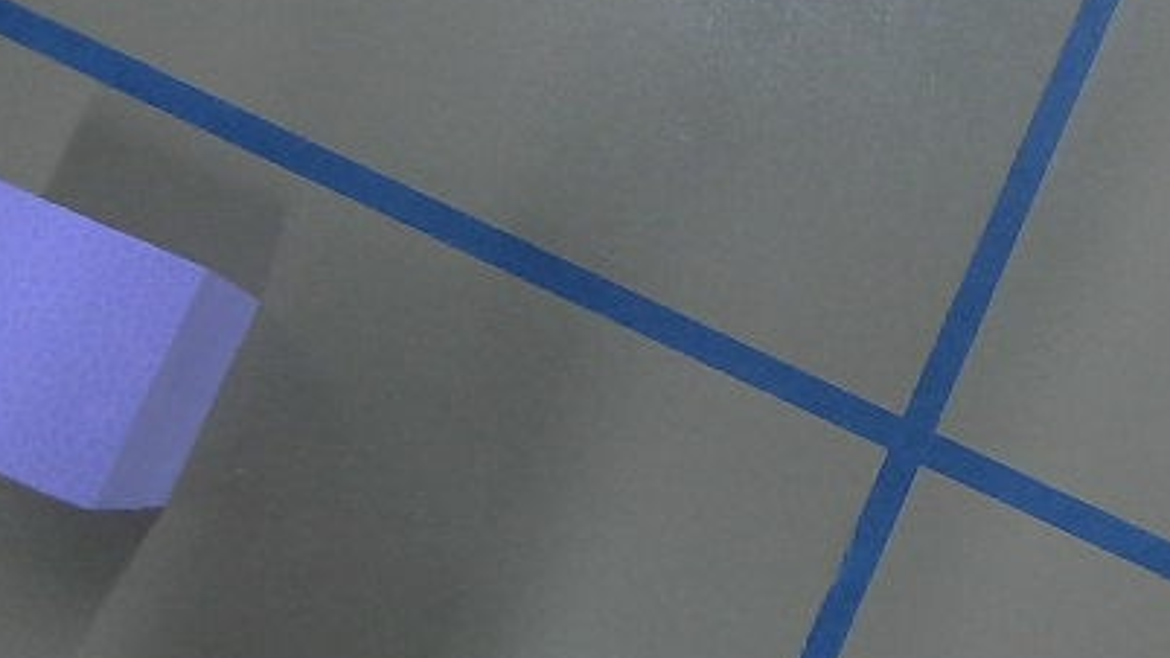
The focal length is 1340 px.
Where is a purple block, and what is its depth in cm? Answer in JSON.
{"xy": [53, 347], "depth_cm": 30.6}
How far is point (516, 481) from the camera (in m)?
0.372
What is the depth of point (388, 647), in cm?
36.2
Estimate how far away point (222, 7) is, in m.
0.381
